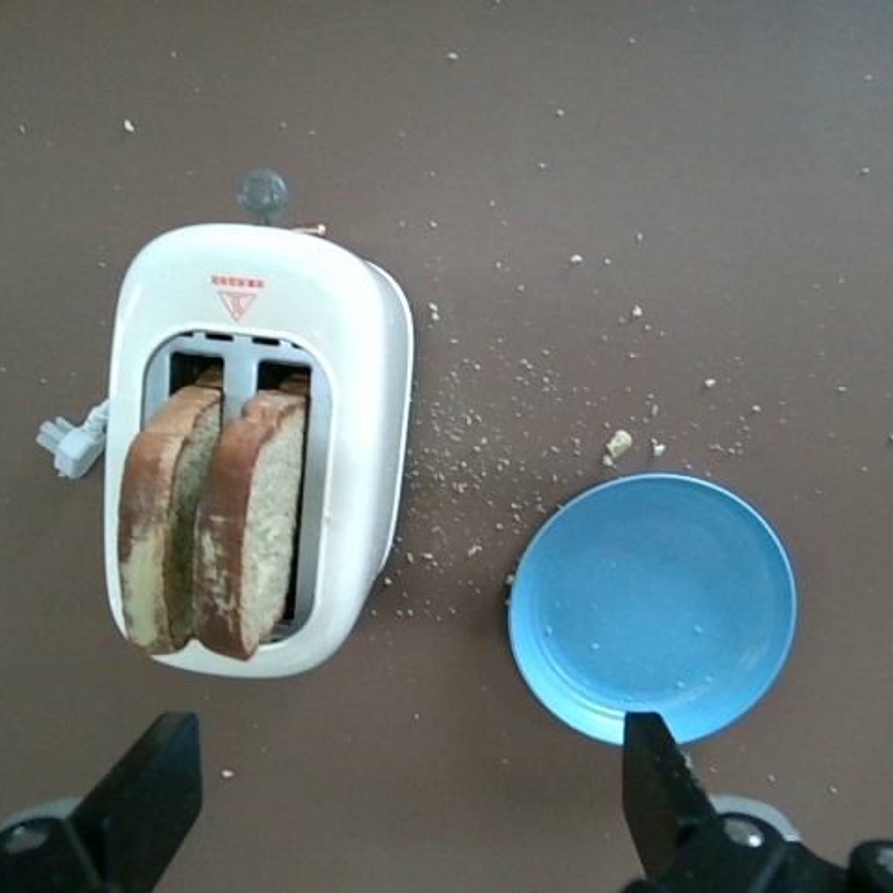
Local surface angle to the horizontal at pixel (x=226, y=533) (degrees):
8
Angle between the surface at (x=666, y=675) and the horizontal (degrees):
1
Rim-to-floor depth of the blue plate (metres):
0.020
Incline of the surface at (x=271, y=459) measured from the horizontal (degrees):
87
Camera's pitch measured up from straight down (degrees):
8
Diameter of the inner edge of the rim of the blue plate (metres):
0.181
